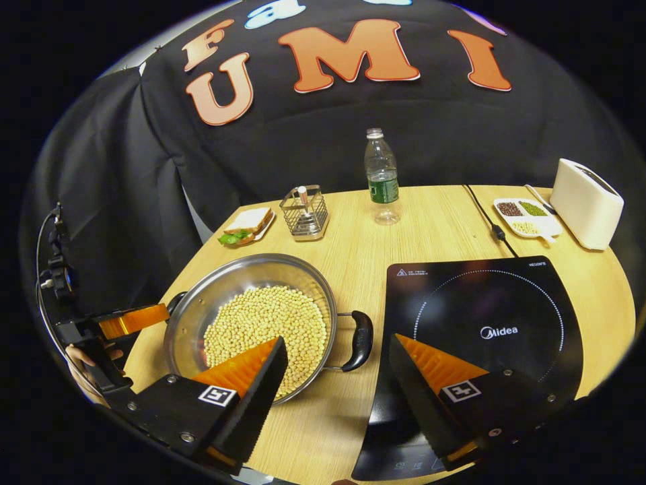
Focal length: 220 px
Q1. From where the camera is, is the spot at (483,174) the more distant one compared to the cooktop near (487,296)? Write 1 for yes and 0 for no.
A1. 1

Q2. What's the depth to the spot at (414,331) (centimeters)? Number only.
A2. 20.7

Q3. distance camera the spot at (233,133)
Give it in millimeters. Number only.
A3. 621

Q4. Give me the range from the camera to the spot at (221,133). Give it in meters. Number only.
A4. 0.628

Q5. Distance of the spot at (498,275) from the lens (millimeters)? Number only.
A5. 227

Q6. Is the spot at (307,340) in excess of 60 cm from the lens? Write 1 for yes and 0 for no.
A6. 0

